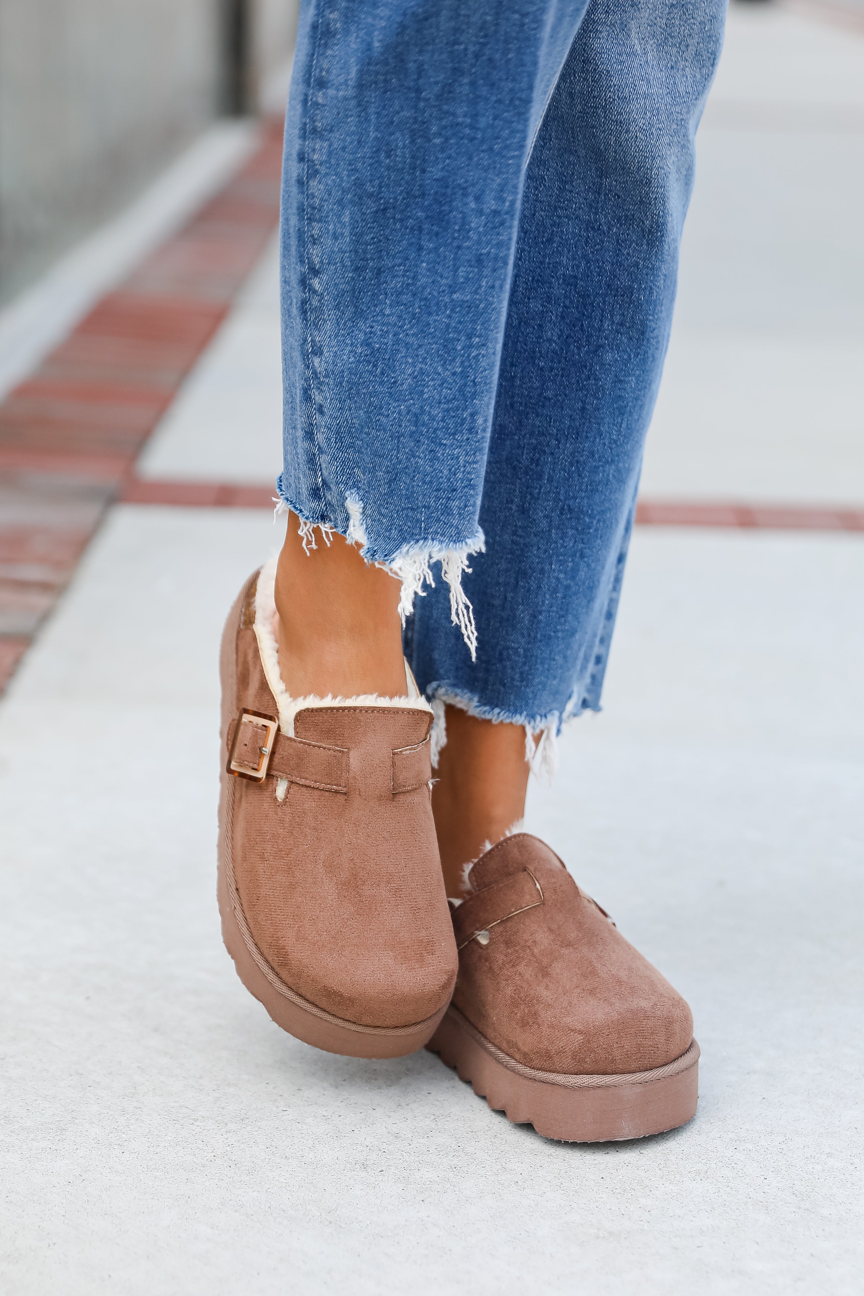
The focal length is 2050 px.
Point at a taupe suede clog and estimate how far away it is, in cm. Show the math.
Location: (328, 852)
Edges: (262, 572), (378, 1054)
Span in pixels = √((378 - 262)² + (1054 - 572)²) = 496 px
Actual span ≈ 22.5 cm
Depth = focal length × actual span / span in pixels = 2050 × 22.5 / 496 = 93.0 cm
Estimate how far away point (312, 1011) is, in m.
0.924
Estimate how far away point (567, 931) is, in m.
0.967
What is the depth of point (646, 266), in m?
0.952
